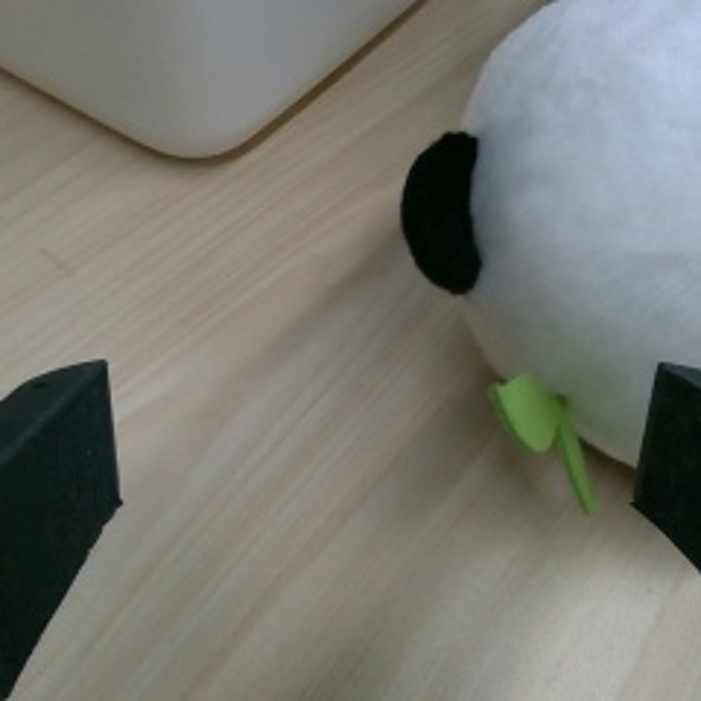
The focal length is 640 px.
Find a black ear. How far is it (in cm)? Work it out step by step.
Pixel: (436, 211)
Endpoints: (438, 142), (442, 288)
Span in the image = √((442 − 438)² + (288 − 142)²) = 146 px
Actual span ≈ 3.7 cm
Depth = focal length × actual span ÷ span in the image = 640 × 3.7 ÷ 146 = 16.2 cm
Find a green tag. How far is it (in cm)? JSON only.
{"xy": [533, 416], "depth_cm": 14.8}
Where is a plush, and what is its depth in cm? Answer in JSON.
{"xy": [670, 211], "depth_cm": 12.5}
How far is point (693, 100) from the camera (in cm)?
12.8
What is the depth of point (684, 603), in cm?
17.6
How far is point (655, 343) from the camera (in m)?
0.134
